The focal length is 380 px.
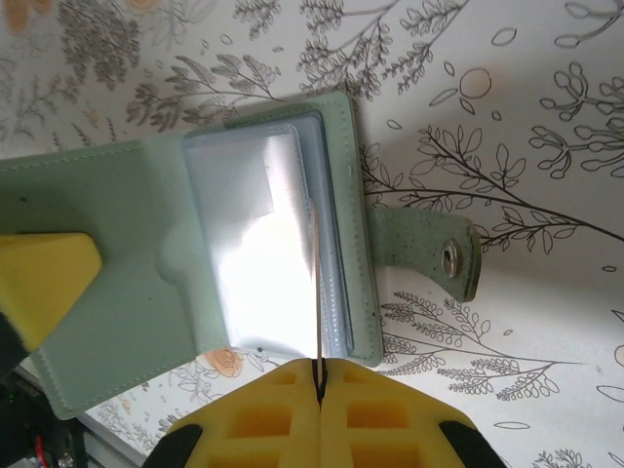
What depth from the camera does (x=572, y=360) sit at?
0.113 metres

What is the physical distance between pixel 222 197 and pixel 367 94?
6.8 centimetres

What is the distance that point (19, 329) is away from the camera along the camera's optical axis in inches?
4.51

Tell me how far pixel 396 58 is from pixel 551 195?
0.065m

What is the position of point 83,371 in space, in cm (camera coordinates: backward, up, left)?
(-15.1, -5.5, 9.3)

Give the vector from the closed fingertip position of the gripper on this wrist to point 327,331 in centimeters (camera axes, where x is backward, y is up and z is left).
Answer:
(-5.8, -0.3, -0.4)

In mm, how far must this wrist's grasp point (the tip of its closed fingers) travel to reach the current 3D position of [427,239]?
57

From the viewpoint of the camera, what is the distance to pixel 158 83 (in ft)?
0.633

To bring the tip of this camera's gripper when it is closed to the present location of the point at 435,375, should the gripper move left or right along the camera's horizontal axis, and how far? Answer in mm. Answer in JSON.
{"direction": "right", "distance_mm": 43}

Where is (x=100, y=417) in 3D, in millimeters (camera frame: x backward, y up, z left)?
(-309, -151, 175)

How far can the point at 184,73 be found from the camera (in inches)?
7.15

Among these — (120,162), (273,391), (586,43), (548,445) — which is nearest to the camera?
(273,391)

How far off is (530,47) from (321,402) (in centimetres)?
10.7

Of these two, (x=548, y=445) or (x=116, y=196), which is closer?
(x=548, y=445)

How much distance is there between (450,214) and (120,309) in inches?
5.25

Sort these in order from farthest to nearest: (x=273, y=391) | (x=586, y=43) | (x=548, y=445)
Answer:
(x=548, y=445)
(x=586, y=43)
(x=273, y=391)

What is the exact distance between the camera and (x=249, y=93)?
16.2 centimetres

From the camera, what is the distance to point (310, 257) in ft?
0.460

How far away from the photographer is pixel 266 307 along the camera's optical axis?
15.6 centimetres

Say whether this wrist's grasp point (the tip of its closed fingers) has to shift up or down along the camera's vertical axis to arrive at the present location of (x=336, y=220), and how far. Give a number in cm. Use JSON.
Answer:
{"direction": "up", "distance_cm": 4.0}

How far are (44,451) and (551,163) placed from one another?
0.484 meters

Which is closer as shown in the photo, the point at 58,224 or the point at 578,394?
the point at 578,394

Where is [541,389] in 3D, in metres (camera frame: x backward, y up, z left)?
(-0.120, -0.049, -0.072)

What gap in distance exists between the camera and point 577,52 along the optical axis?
0.099 meters

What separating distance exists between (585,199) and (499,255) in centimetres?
2.8

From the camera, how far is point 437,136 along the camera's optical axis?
0.123 metres
